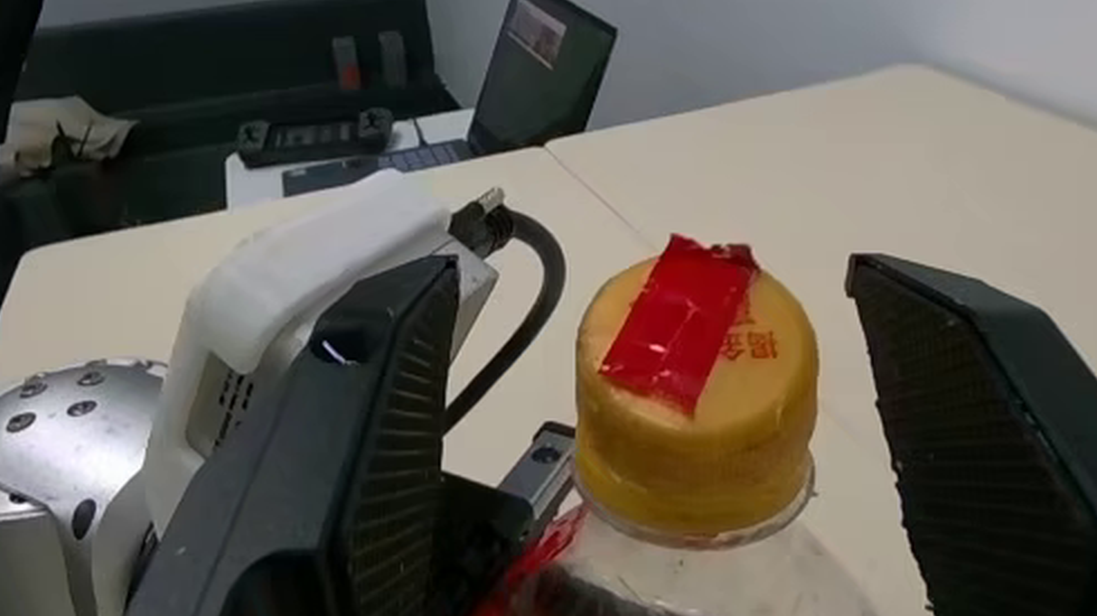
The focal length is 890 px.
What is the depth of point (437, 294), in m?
0.09
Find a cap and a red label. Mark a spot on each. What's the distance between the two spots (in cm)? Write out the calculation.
Cap: pixel (717, 467), depth ≈ 8.7 cm
Red label: pixel (668, 348), depth ≈ 9.1 cm
Gap in the image plane ≈ 1.2 cm
Depth gap = 9.1 - 8.7 = 0.4 cm
Straight-line distance = √(gap in the image plane² + depth gap²) = √(1.2² + 0.4²) = 1.3 cm
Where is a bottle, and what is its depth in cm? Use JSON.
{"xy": [677, 610], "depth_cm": 10.1}
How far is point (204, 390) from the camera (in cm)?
12.3
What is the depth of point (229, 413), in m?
0.12
